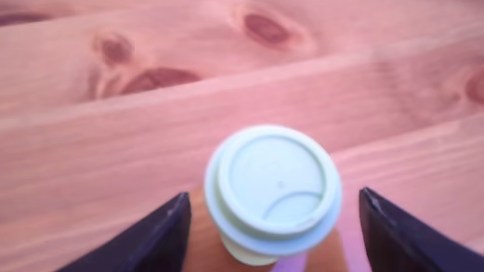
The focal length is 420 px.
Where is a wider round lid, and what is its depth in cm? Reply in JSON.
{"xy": [277, 186], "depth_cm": 10.6}
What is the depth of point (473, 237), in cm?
15.2
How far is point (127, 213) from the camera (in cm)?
13.9
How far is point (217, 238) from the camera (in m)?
0.14
